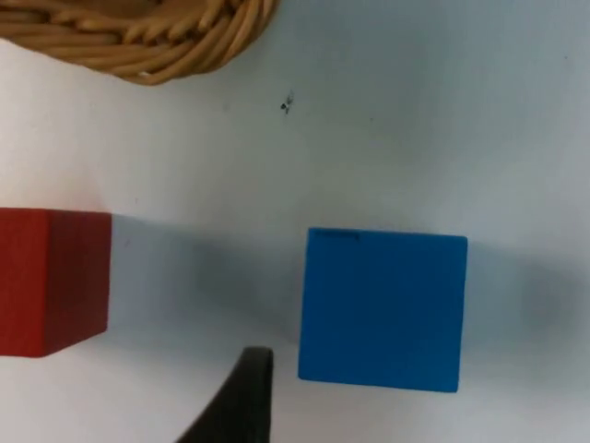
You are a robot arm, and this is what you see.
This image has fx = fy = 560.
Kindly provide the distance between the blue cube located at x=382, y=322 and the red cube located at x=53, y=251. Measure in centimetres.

About 11.1 centimetres.

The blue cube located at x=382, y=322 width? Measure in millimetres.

About 49 millimetres.

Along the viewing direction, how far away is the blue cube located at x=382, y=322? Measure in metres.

About 0.175 metres.

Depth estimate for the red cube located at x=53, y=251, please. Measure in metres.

About 0.190 metres.

